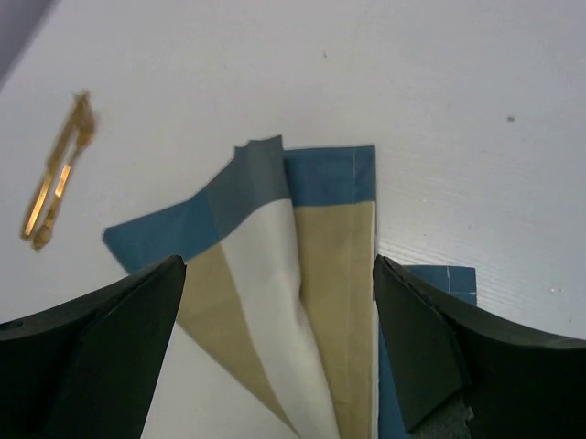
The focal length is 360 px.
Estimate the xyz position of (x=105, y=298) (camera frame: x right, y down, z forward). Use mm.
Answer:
(-50, 20, 95)

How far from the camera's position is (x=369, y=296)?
0.294 m

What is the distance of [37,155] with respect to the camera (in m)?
0.474

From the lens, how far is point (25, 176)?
467mm

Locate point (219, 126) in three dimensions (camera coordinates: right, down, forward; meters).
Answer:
(-0.084, -0.112, 0.407)

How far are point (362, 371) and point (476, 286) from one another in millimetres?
114

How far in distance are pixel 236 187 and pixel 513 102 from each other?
0.265 meters

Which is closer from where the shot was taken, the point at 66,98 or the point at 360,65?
the point at 360,65

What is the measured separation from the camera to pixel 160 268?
0.125 m

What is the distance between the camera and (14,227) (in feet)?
1.450

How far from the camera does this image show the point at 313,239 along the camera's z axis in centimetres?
32.9

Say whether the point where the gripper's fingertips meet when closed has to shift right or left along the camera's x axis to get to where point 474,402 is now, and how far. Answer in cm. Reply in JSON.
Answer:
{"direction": "right", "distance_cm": 4.1}

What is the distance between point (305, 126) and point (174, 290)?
0.277m

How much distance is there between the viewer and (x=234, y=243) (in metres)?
0.318

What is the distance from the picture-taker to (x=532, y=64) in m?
0.332

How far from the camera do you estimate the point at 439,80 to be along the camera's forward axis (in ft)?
1.155

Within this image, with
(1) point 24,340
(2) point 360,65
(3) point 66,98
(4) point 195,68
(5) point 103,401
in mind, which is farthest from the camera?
(3) point 66,98

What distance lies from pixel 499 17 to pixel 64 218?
526 mm

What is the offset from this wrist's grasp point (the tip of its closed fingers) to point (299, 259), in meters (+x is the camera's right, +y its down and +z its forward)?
(0.012, 0.014, 0.172)

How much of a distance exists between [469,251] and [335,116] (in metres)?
0.185

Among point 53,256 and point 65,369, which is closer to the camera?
point 65,369

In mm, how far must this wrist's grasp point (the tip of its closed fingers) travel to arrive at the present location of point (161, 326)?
51

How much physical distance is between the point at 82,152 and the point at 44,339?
0.460 meters

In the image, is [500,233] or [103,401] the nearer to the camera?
[103,401]

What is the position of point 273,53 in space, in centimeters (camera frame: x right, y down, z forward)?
(-2.4, -20.4, 42.3)

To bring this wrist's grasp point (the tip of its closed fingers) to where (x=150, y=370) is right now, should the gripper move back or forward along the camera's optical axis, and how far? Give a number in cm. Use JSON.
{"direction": "back", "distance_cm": 3.4}

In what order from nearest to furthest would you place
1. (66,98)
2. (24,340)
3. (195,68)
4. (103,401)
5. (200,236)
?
1. (24,340)
2. (103,401)
3. (200,236)
4. (195,68)
5. (66,98)
